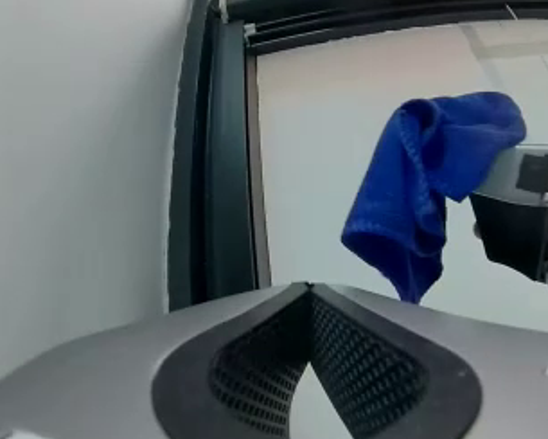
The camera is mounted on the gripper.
Q1. Which one's nearer, point (308,107) or point (61,35)?
A1. Point (61,35)

Q2. How far apart, point to point, are point (308,107) and point (61,35)?
A2. 12.5 inches

Q3. distance point (480,0) and point (200,153)
A3. 19.8 inches

Q4. What's the depth of point (200,153) in this frame?
A4. 12.1 inches

Q5. How much more depth does point (439,112) have than point (369,403)?
A5. 1.4 inches

